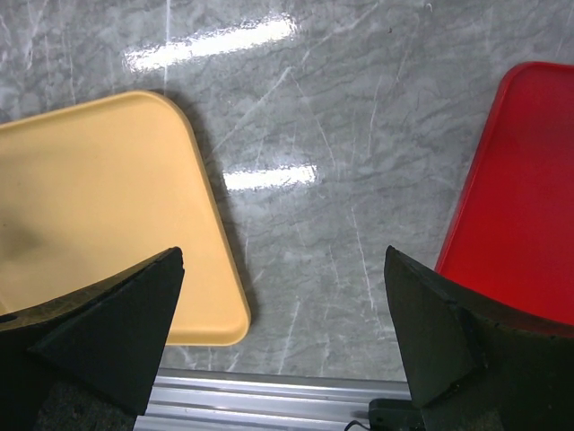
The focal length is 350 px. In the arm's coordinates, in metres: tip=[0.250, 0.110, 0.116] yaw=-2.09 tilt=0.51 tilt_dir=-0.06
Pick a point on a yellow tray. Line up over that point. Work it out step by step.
Yellow tray: at (104, 184)
Where the gripper would land: (324, 179)
Offset right in the image ≈ -0.180 m
Offset up in the image ≈ -0.016 m
Image right, in the arm's axes = (cos(yaw), sin(yaw)) = (cos(-2.09), sin(-2.09)) = (-0.496, -0.868)
Image up, in the arm's axes = (-sin(yaw), cos(yaw)) = (0.868, -0.496)
Move = offset right * image right + offset up * image up = -0.180 * (-0.496, -0.868) + (-0.016) * (0.868, -0.496) = (0.075, 0.164) m
Target = tip + move = (0.250, 0.110) + (0.075, 0.164) = (0.325, 0.274) m
Length of the move = sqrt(0.075^2 + 0.164^2) = 0.180 m
Lined up already (within 0.02 m)? 0.180 >= 0.02, so no
